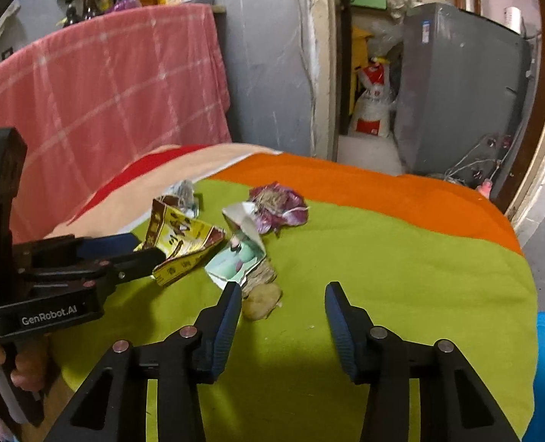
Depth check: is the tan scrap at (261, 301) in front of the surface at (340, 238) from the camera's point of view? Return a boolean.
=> true
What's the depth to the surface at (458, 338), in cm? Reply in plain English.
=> The surface at (458, 338) sits about 8.7 centimetres away.
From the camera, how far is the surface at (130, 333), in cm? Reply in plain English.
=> About 12.1 centimetres.
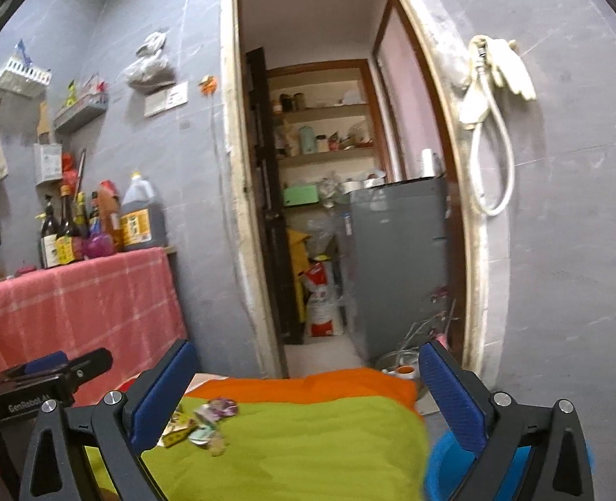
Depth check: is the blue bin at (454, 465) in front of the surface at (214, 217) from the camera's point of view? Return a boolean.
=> true
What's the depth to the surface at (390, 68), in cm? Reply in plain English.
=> The surface at (390, 68) sits about 146.6 centimetres away.
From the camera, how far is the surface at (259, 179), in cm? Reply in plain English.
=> About 153.6 centimetres.
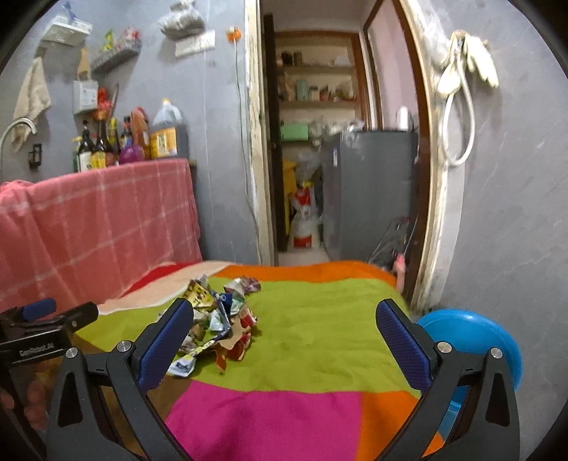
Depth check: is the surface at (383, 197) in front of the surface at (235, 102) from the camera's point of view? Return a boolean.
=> false
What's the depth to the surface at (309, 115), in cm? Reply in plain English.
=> The surface at (309, 115) sits about 178.4 centimetres away.
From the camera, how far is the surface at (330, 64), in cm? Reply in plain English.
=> About 153.3 centimetres.
